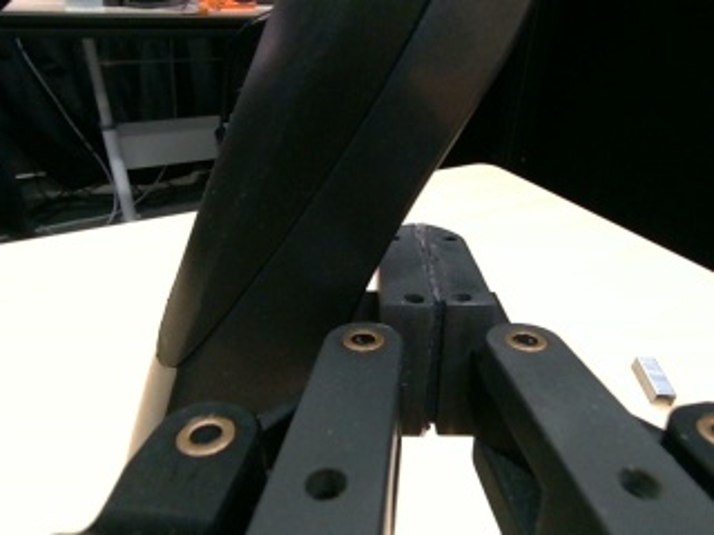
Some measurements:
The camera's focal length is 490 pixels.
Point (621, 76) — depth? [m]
~1.041 m

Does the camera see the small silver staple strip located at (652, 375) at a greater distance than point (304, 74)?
Yes

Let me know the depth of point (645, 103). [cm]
~99.6 cm

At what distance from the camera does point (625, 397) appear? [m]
~0.294 m

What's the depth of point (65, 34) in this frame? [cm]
~105.2 cm

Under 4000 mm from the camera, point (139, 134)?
Yes

